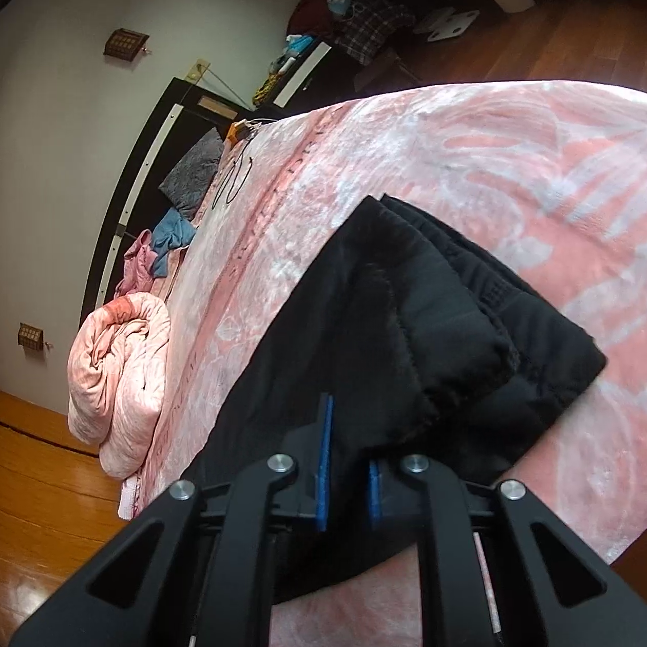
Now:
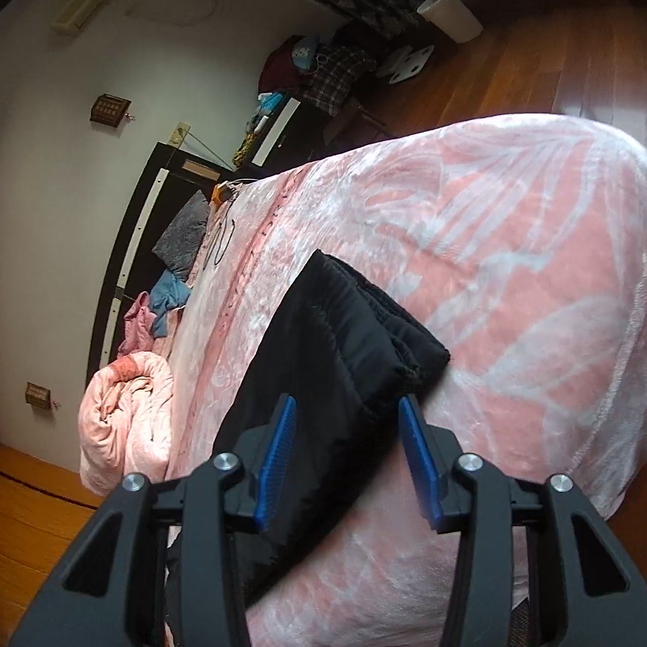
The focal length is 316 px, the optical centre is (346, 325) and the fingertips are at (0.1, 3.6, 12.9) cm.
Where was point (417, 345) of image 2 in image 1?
[567, 340]
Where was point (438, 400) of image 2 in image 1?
[579, 417]
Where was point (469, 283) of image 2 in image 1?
[621, 270]
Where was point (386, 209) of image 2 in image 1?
[480, 155]
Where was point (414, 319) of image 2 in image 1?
[546, 301]
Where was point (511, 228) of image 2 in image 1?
out of view
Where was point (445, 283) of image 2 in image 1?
[590, 263]
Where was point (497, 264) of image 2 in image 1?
out of view
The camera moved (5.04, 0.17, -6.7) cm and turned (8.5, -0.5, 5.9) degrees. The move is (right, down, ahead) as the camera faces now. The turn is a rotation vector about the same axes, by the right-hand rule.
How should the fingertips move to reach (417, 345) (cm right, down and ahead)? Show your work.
Same point in image 1: (567, 340)
Lens distortion: too large to triangulate
Depth by eye ≈ 16.7 cm
Right of the camera ≈ 3.9 cm
Down from the camera ≈ 1.1 cm
From the fingertips = (right, down, depth) - fingertips = (3.9, 1.1, 16.7) - (0.1, 3.6, 12.9) = (3.8, -2.5, 3.8) cm
If I closed now, would that point be between the fingertips? no
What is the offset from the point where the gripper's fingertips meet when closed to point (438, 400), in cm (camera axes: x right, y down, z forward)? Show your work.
Same point in image 1: (579, 417)
Lens distortion: too large to triangulate
Depth by eye ≈ 15.9 cm
Right of the camera ≈ 4.9 cm
Down from the camera ≈ 3.9 cm
From the fingertips = (right, down, depth) - fingertips = (4.9, 3.9, 15.9) - (0.1, 3.6, 12.9) = (4.8, 0.3, 3.0) cm
If I closed now, would that point be between the fingertips? no
